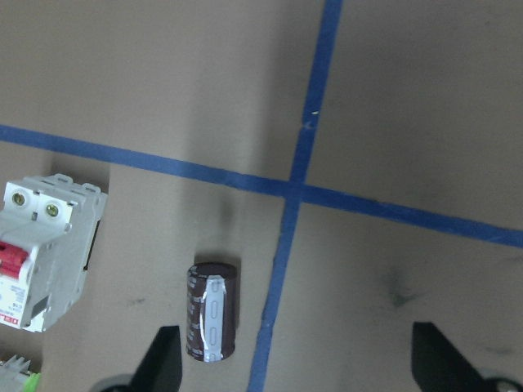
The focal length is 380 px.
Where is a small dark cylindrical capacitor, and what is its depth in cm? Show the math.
Location: (211, 281)
Opposite edges: (211, 361), (212, 262)
Span in the image = √((212 − 211)² + (361 − 262)²) = 99 px
Physical span ≈ 5.7 cm
Distance from the camera = focal length × physical span ÷ span in the image = 380 × 5.7 ÷ 99 = 21.9 cm
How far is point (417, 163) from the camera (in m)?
0.227
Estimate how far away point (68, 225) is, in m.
0.198
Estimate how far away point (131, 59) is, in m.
0.221
